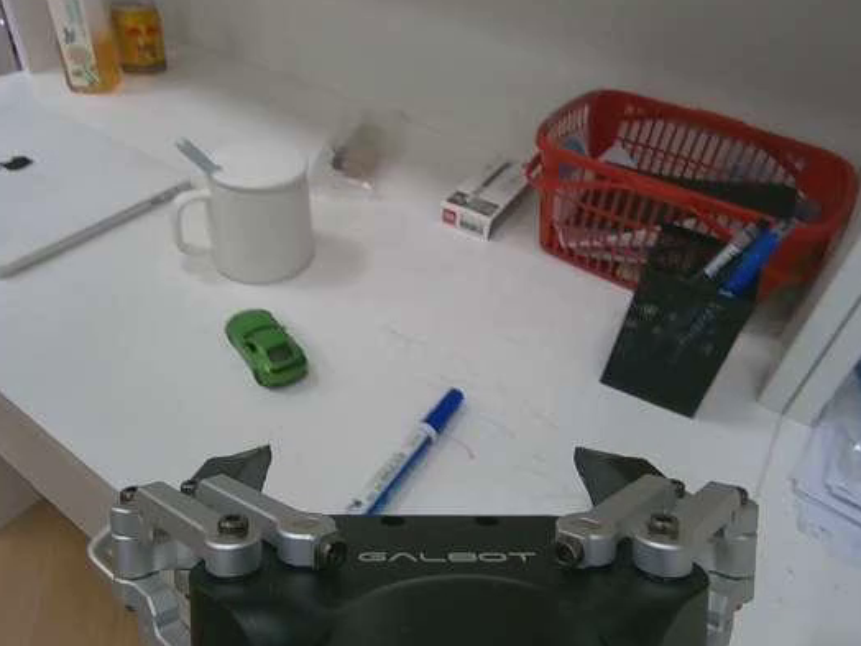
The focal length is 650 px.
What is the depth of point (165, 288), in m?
0.546
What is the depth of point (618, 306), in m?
0.567
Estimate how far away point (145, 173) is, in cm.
67.0
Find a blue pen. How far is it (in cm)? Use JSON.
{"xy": [405, 446], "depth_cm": 42.8}
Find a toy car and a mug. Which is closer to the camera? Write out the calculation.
Toy car: at (268, 346), depth ≈ 46.8 cm
Mug: at (262, 217), depth ≈ 52.0 cm
Compare the depths: 46.8 < 52.0
Closer to the camera: toy car
